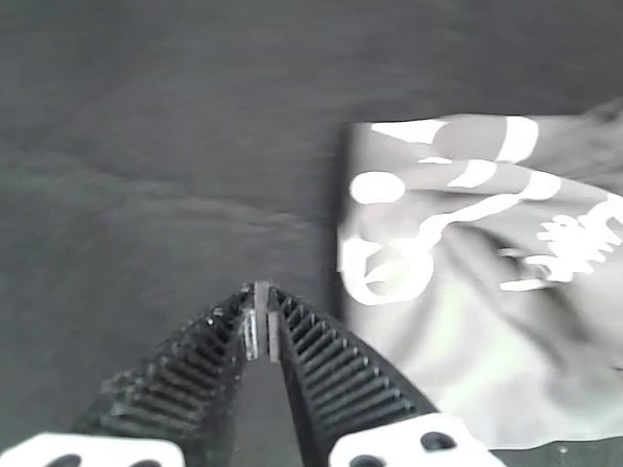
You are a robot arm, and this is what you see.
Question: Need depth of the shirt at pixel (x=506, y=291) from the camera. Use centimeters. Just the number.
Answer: 18.1

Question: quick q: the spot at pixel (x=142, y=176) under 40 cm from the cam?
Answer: Yep

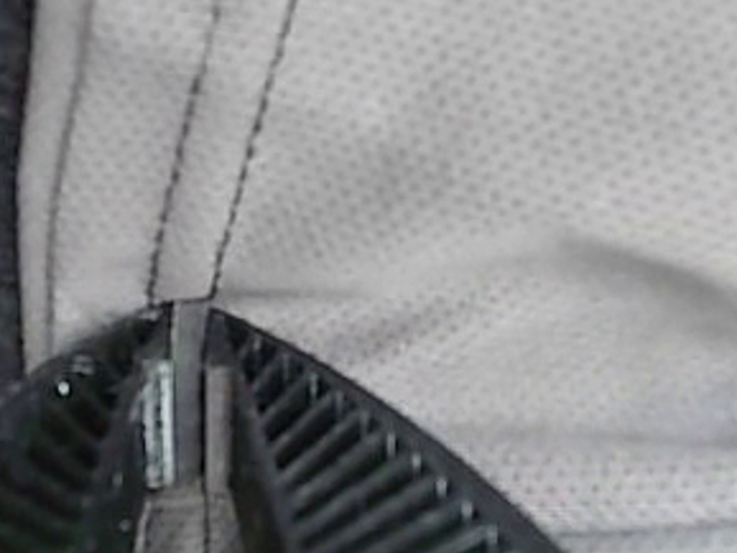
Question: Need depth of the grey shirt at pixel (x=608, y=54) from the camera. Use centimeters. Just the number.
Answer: 12.9

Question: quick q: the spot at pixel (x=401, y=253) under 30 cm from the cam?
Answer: Yep

